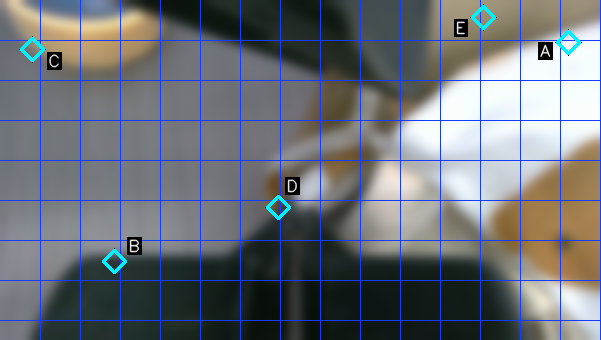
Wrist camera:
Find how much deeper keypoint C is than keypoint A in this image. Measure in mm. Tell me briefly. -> Roughly 129 mm farther from the camera.
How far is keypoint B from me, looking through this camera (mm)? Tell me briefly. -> The camera is 34 mm from keypoint B.
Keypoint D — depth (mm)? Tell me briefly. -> Depth: 128 mm.
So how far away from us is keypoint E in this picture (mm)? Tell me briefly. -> Roughly 146 mm from the viewpoint.
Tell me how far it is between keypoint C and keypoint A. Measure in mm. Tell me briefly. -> Around 333 mm.
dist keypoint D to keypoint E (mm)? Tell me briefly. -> My estimate is 134 mm.
